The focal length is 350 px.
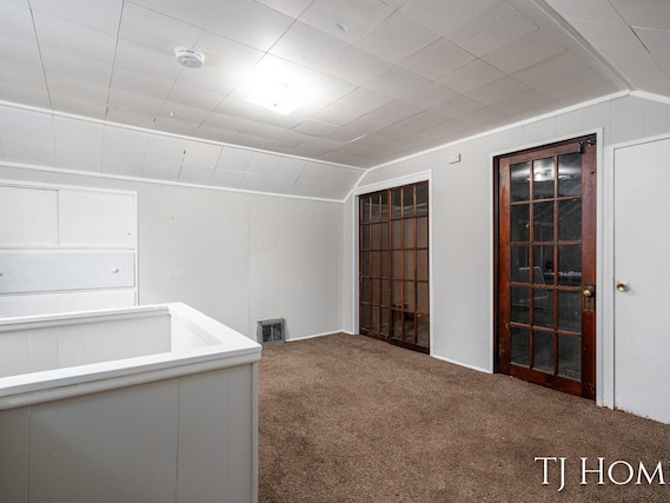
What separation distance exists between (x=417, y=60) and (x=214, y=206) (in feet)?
9.73

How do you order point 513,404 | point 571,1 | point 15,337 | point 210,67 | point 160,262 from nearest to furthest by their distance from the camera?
point 571,1 < point 15,337 < point 210,67 < point 513,404 < point 160,262

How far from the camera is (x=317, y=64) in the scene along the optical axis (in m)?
2.21

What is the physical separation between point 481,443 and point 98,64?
10.9 ft

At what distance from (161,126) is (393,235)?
2.82 metres

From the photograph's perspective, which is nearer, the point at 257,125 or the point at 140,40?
the point at 140,40

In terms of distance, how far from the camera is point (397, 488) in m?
1.77

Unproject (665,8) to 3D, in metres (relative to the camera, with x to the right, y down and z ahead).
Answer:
(1.25, -0.92, 1.28)

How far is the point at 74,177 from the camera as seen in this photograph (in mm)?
3540

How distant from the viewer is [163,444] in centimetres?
114

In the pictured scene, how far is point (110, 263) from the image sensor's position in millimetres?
3670

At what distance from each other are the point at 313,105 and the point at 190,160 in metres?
1.72

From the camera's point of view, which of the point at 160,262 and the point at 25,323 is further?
the point at 160,262

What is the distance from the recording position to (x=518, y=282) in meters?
3.18

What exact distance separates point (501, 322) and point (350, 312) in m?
2.33

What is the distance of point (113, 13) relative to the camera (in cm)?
175

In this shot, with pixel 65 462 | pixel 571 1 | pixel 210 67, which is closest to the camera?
pixel 65 462

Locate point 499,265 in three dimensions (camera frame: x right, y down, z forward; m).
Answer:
(1.59, 0.14, 3.32)

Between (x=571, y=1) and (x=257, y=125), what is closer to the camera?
(x=571, y=1)

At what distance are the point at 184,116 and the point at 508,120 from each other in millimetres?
2844

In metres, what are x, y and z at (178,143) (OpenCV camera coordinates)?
(-1.57, -1.09, 3.62)

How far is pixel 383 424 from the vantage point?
2.43m

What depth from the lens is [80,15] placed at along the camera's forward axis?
1.77m
